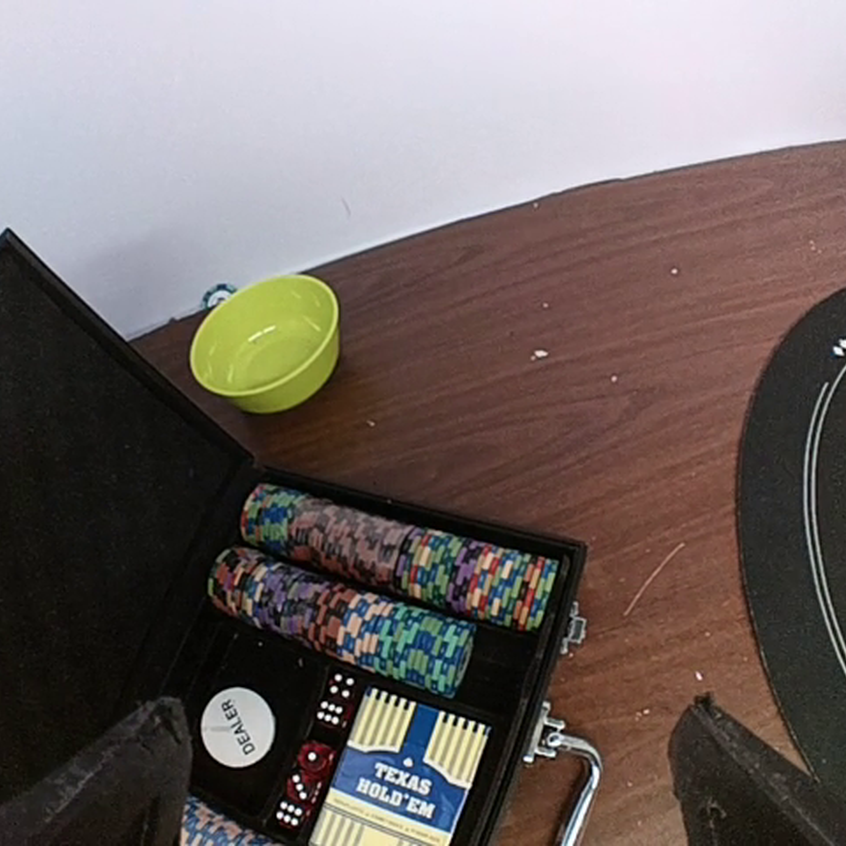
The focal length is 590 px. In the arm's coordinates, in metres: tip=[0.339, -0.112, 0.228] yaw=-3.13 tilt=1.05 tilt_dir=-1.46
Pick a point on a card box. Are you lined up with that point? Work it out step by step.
Card box: pixel (399, 783)
Where the gripper would land, going straight down: (504, 777)
Offset right in the picture ≈ -0.051 m
Offset up in the picture ≈ -0.001 m
Picture right, in the arm's axes = (cos(yaw), sin(yaw)) = (cos(-3.13), sin(-3.13)) = (-1.000, -0.012)
Picture up, in the arm's axes = (-sin(yaw), cos(yaw)) = (0.012, -1.000)
Move = offset right × picture right + offset up × picture up = -0.051 × (-1.000, -0.012) + (-0.001) × (0.012, -1.000) = (0.051, 0.002) m
New position = tip + move = (0.339, -0.112) + (0.051, 0.002) = (0.390, -0.110) m
Distance to move = √(0.051² + 0.002²) = 0.051 m
Lined up (within 0.02 m)? 0.051 ≥ 0.02, so no
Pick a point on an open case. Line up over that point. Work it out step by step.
Open case: pixel (20, 529)
Where the gripper would land, going straight down: (504, 777)
Offset right in the picture ≈ -0.227 m
Offset up in the picture ≈ 0.095 m
Picture right, in the arm's axes = (cos(yaw), sin(yaw)) = (cos(-3.13), sin(-3.13)) = (-1.000, -0.012)
Picture up, in the arm's axes = (-sin(yaw), cos(yaw)) = (0.012, -1.000)
Move = offset right × picture right + offset up × picture up = -0.227 × (-1.000, -0.012) + 0.095 × (0.012, -1.000) = (0.228, -0.092) m
New position = tip + move = (0.339, -0.112) + (0.228, -0.092) = (0.567, -0.204) m
Distance to move = √(0.228² + (-0.092)²) = 0.246 m
Already lined up (within 0.02 m)? 0.246 ≥ 0.02, so no
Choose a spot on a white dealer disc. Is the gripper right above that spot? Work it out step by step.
White dealer disc: pixel (238, 725)
Where the gripper would land, going straight down: (504, 777)
Offset right in the picture ≈ -0.150 m
Offset up in the picture ≈ 0.027 m
Picture right, in the arm's axes = (cos(yaw), sin(yaw)) = (cos(-3.13), sin(-3.13)) = (-1.000, -0.012)
Picture up, in the arm's axes = (-sin(yaw), cos(yaw)) = (0.012, -1.000)
Move = offset right × picture right + offset up × picture up = -0.150 × (-1.000, -0.012) + 0.027 × (0.012, -1.000) = (0.150, -0.025) m
New position = tip + move = (0.339, -0.112) + (0.150, -0.025) = (0.489, -0.137) m
Distance to move = √(0.150² + (-0.025)²) = 0.152 m
Lined up (within 0.02 m)? 0.152 ≥ 0.02, so no
